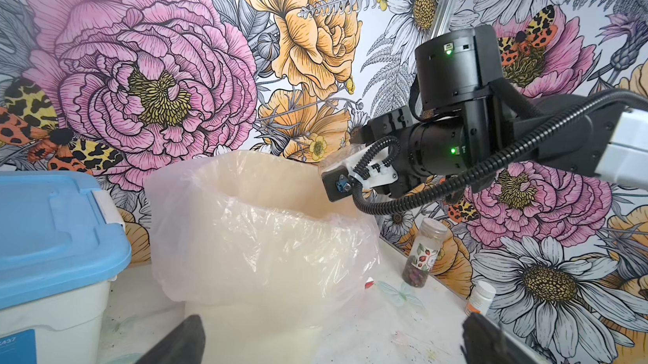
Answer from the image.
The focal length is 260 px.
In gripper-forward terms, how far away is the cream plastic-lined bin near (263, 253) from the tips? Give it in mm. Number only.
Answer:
134
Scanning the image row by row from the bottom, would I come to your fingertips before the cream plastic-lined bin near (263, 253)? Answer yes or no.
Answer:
yes
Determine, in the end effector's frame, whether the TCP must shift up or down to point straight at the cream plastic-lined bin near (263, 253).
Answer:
down
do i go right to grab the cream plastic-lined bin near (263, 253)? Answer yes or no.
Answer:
no
